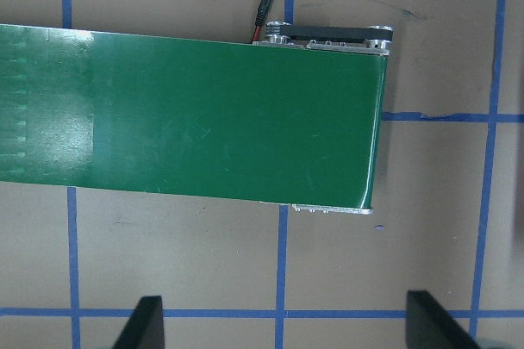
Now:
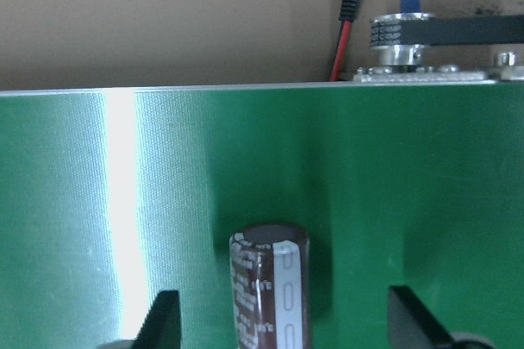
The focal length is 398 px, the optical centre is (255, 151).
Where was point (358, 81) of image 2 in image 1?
[254, 44]
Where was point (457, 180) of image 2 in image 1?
[291, 89]
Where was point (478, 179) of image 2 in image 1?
[300, 89]
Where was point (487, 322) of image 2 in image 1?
[303, 155]
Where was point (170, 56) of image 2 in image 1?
[170, 32]
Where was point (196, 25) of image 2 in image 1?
[186, 19]
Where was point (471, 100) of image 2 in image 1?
[297, 56]
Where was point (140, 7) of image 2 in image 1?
[158, 6]
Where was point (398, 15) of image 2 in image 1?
[279, 22]
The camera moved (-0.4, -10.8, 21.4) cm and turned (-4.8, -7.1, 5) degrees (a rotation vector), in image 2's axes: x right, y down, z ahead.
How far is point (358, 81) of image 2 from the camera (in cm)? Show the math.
Match in image 1: (254, 44)
Lens distortion: small
Corrected for the turn = (254, 44) rotated by (4.8, 7.1, -5) degrees = (293, 5)
Disparity in y = 5 - 81 = -76 px
Pixels from centre = 5 - 151 = -146 px
Depth = (focal length · move down - pixels from centre · move ahead) / disparity = (398 · (-10.8) - (-146) · 21.4) / (-76) = (-4298.4 - (-3124.4)) / (-76) = -1174 / (-76) = 15.4 cm
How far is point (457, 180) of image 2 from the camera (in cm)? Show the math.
Match in image 1: (291, 89)
Lens distortion: small
Corrected for the turn = (291, 89) rotated by (4.8, 7.1, -5) degrees = (335, 48)
Disparity in y = 48 - 180 = -132 px
Pixels from centre = 48 - 151 = -103 px
Depth = (focal length · move down - pixels from centre · move ahead) / disparity = (398 · (-10.8) - (-103) · 21.4) / (-132) = (-4298.4 - (-2204.2)) / (-132) = -2094.2 / (-132) = 15.9 cm
